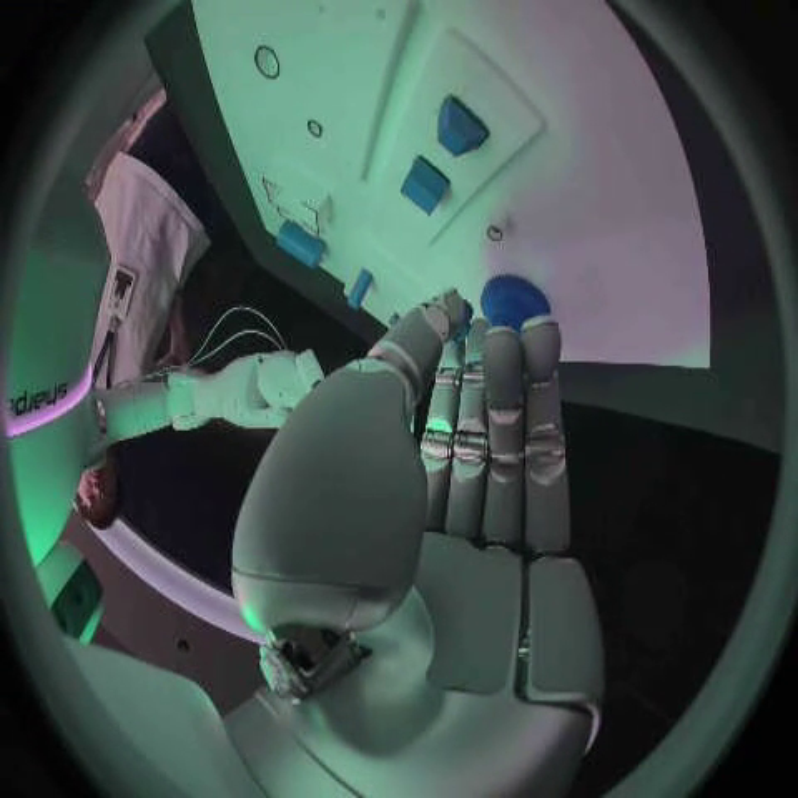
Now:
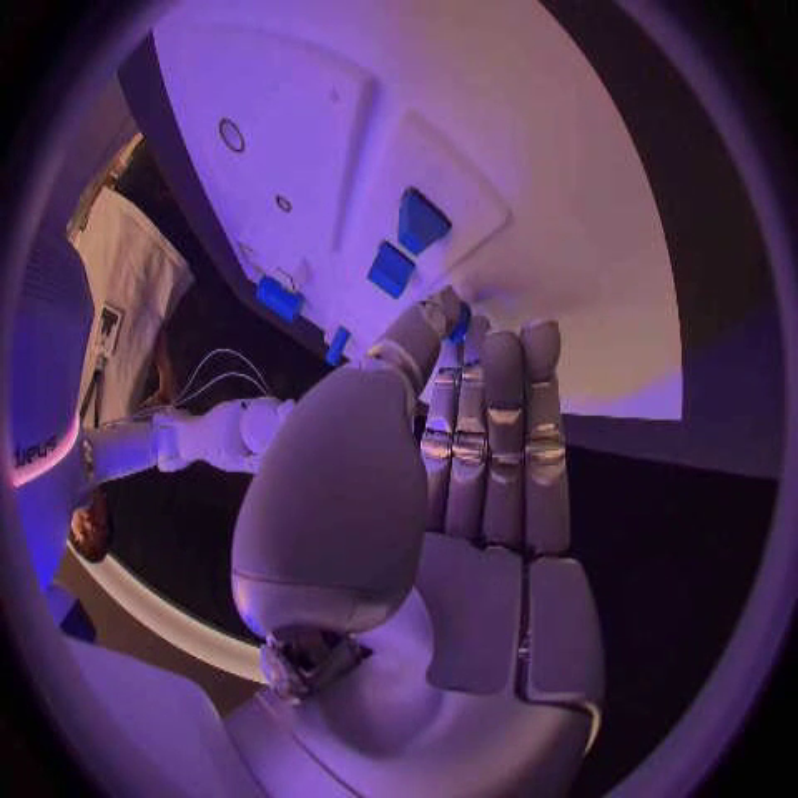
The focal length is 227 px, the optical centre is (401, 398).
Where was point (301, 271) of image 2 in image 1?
[326, 207]
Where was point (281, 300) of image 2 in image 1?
[301, 247]
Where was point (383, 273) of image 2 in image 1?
[418, 184]
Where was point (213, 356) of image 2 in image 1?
[229, 315]
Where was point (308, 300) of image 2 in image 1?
[329, 246]
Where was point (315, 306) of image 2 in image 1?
[336, 252]
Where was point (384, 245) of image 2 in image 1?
[419, 160]
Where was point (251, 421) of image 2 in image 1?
[269, 374]
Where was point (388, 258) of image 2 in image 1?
[422, 172]
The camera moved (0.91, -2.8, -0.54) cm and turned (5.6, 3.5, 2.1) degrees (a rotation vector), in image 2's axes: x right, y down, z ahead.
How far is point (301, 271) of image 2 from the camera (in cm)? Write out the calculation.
Match in image 1: (326, 207)
Lens distortion: too large to triangulate
Estimated depth ≈ 19.3 cm
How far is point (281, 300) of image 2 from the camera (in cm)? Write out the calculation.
Match in image 1: (301, 247)
Lens distortion: too large to triangulate
Estimated depth ≈ 26.0 cm
